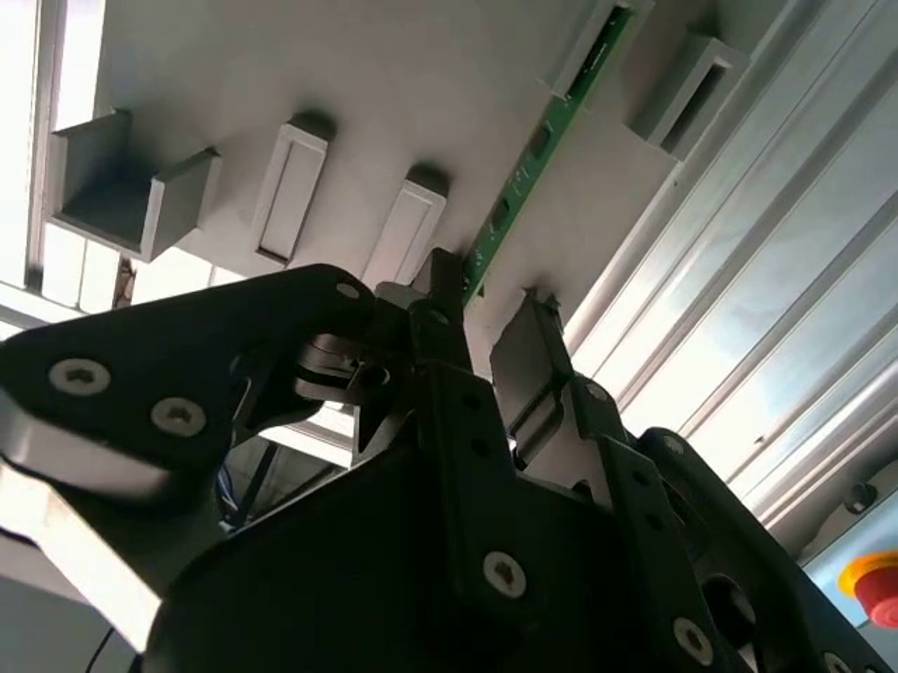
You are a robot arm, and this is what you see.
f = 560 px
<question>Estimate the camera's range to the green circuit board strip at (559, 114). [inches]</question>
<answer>Measured from the camera, the green circuit board strip at (559, 114) is 7.4 in away.</answer>
